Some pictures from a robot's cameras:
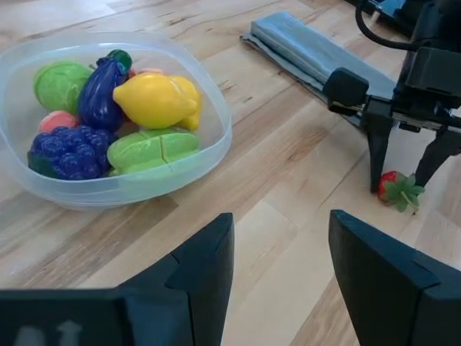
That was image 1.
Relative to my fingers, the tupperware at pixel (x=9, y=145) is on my left.
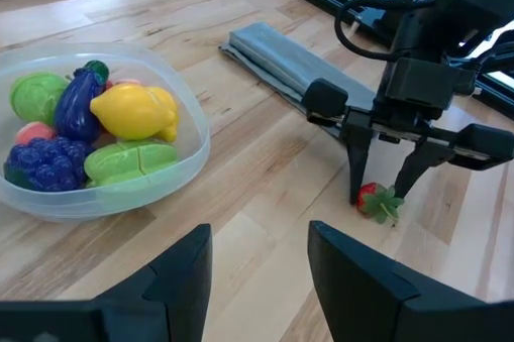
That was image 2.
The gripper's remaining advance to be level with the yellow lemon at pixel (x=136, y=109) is 16 centimeters.
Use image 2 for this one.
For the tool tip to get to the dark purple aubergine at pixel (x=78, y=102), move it 12 centimeters to the left, 3 centimeters up and 16 centimeters forward.
